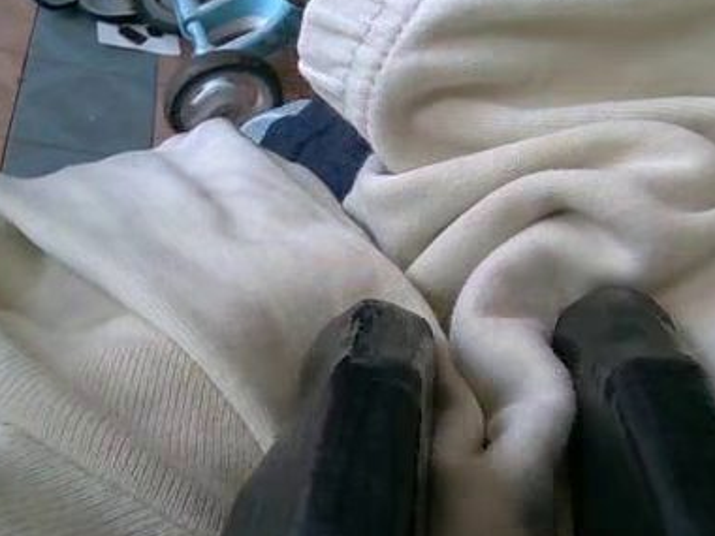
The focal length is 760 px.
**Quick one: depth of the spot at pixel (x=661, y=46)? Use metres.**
Its depth is about 0.102 metres.

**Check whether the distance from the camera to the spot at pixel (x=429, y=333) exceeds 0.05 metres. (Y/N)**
Y

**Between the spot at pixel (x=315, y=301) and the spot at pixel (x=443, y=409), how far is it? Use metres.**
About 0.028 metres.

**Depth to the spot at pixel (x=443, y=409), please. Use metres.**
About 0.085 metres from the camera.

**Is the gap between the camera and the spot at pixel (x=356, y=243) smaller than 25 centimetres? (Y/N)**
Y

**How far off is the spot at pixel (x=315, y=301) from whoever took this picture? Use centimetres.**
Depth: 10.5 centimetres.

